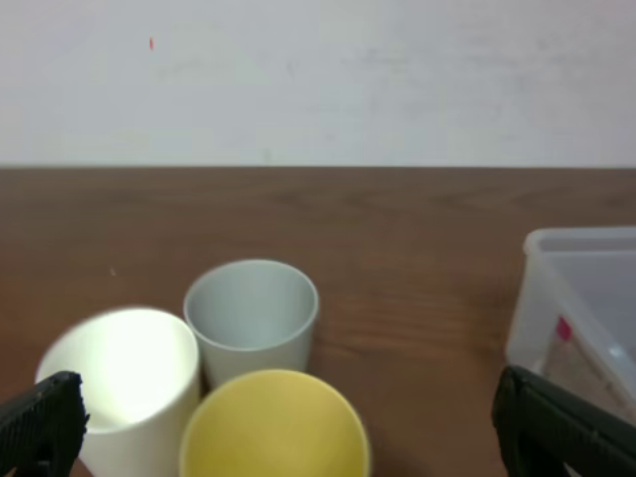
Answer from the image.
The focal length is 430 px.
The camera is separated from the surface at (x=341, y=77) by 538 millimetres.
From the camera's viewpoint, the farther of the surface at (x=139, y=297) and the surface at (x=518, y=404) is the surface at (x=139, y=297).
By my estimate, the surface at (x=146, y=106) is 552 millimetres from the camera.
The surface at (x=587, y=92) and the surface at (x=619, y=25) sit about 74 millimetres from each other.
